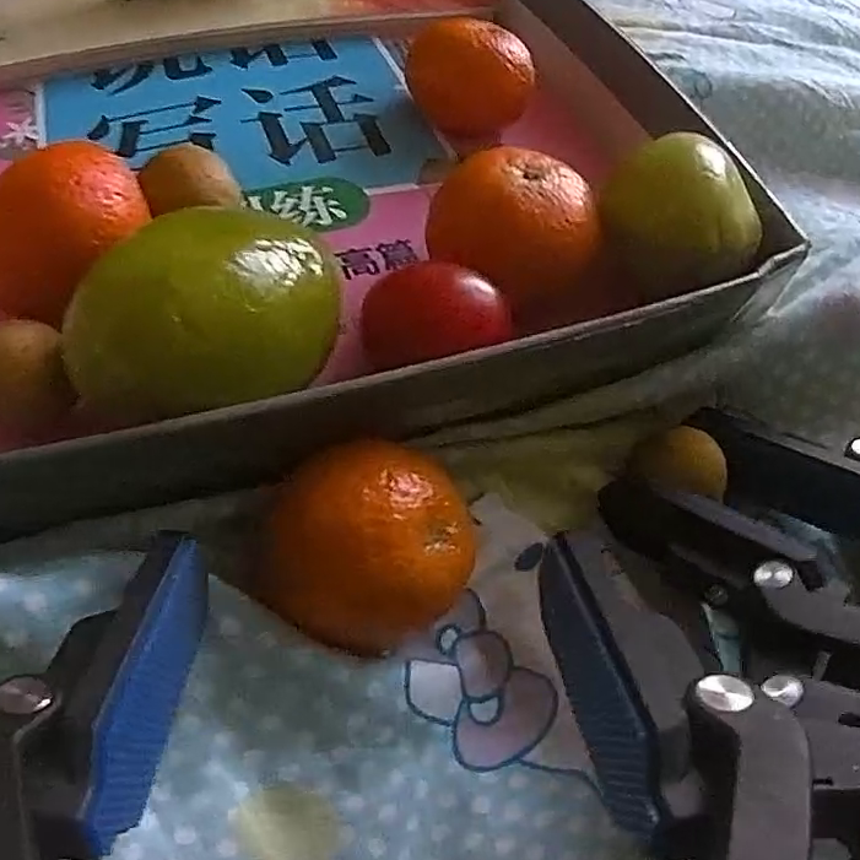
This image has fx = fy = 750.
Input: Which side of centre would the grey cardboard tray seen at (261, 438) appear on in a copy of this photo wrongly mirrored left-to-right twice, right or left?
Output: left
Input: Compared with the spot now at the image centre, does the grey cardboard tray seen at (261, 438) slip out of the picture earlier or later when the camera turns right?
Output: earlier
